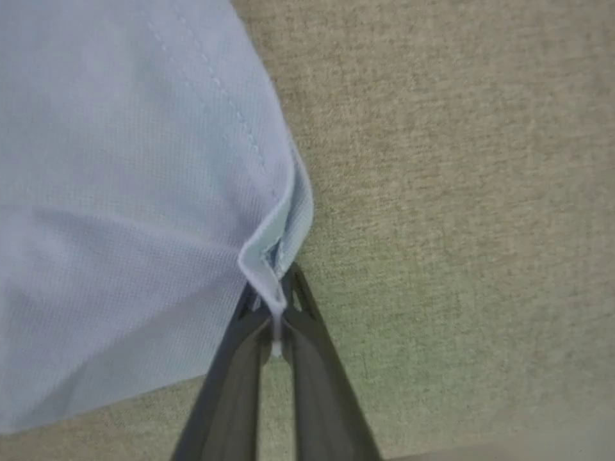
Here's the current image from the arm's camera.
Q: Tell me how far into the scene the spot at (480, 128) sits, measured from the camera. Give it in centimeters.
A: 10.2 cm or so.
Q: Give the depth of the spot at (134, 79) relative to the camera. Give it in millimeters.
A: 87 mm, roughly.
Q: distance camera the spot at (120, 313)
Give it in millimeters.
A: Around 97 mm.
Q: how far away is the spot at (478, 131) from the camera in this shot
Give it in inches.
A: Roughly 4.0 in.
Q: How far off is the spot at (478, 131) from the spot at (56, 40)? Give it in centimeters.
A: Just about 12.8 cm.
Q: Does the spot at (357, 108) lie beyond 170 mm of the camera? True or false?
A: False
